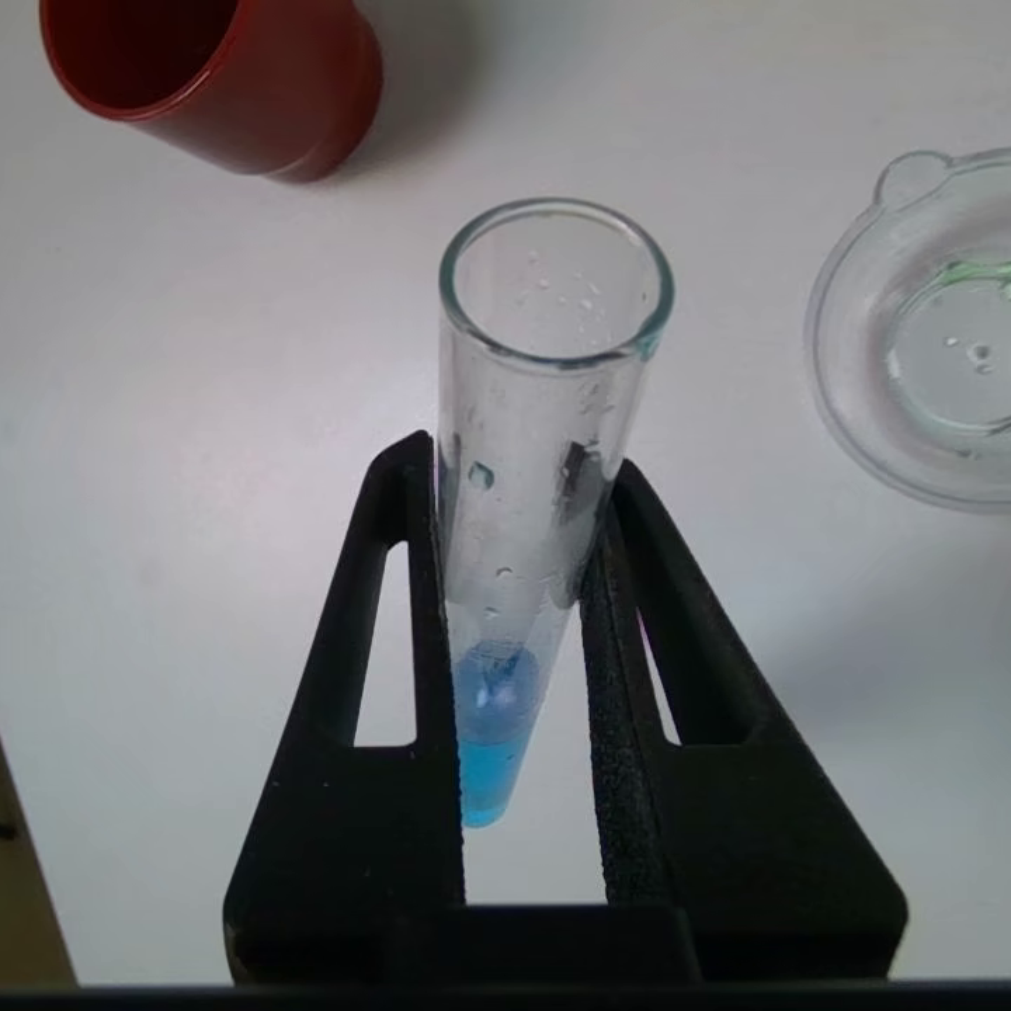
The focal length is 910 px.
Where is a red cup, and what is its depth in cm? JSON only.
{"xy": [242, 79], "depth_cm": 26.3}
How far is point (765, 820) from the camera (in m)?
0.07
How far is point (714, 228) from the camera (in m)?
0.29
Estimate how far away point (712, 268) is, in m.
0.29
